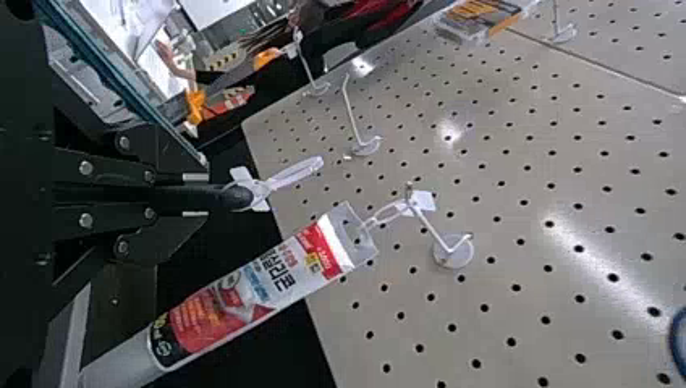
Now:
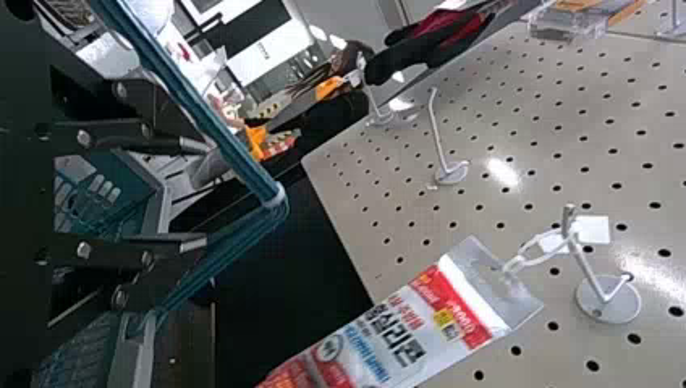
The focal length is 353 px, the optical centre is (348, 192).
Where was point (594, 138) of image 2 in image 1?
[477, 125]
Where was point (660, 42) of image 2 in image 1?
[544, 47]
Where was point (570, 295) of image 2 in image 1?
[429, 248]
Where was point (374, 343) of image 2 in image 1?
[262, 276]
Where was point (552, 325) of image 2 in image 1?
[413, 269]
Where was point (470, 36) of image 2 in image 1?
[397, 21]
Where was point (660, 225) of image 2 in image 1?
[501, 199]
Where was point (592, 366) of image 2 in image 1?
[430, 297]
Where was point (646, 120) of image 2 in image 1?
[515, 114]
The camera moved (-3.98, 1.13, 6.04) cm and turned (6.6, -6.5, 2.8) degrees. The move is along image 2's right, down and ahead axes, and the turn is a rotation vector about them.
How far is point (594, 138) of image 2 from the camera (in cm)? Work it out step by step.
Match in image 1: (477, 125)
Lens distortion: small
Without the rotation = (477, 125) rotated by (-6.6, 6.5, -2.8) degrees = (519, 157)
Parallax in x = 519 - 594 = -75 px
Pixels from centre = 519 - 348 = 171 px
Depth = (focal length * move right - pixels from centre * move ahead) / parallax = (353 * (-3.98) - 171 * 6.04) / (-75) = (-1404.94 - 1032.84) / (-75) = -2437.78 / (-75) = 32.5 cm
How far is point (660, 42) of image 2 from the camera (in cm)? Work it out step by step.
Match in image 1: (544, 47)
Lens distortion: small
Without the rotation = (544, 47) rotated by (-6.6, 6.5, -2.8) degrees = (583, 74)
Parallax in x = 583 - 660 = -77 px
Pixels from centre = 583 - 348 = 235 px
Depth = (focal length * move right - pixels from centre * move ahead) / parallax = (353 * (-3.98) - 235 * 6.04) / (-77) = (-1404.94 - 1419.4) / (-77) = -2824.34 / (-77) = 36.7 cm
